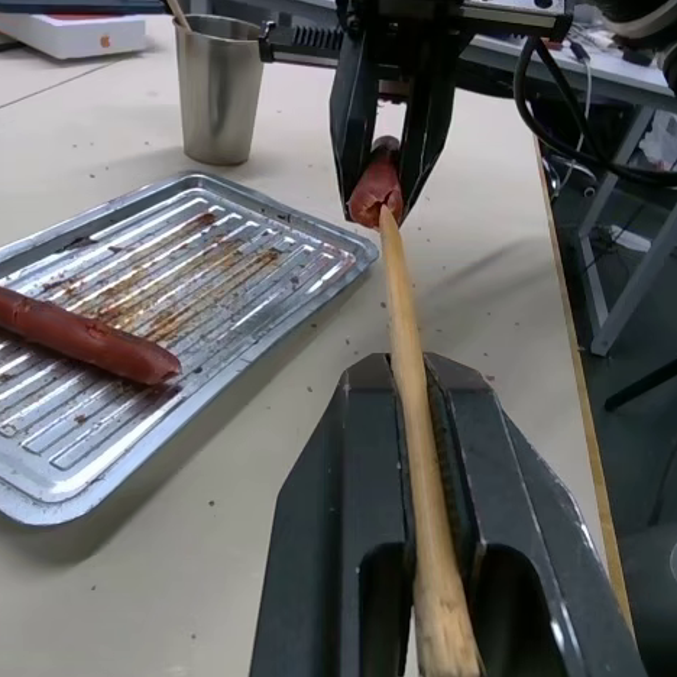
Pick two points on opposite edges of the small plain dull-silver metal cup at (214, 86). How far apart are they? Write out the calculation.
True size ≈ 5.4 cm
Edges: (180, 89), (259, 83)
Apparent size = √((259 − 180)² + (89 − 83)²) = 79 px
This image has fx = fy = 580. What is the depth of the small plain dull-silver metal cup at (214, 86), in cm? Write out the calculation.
Distance from the camera = focal length × true size ÷ apparent size = 580 × 5.4 ÷ 79 = 39.6 cm
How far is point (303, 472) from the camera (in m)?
0.07
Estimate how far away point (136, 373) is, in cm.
22.0
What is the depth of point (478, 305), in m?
0.32
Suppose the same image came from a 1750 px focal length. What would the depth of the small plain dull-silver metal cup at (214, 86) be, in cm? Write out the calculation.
Distance from the camera = focal length × true size ÷ apparent size = 1750 × 5.4 ÷ 79 = 119.6 cm
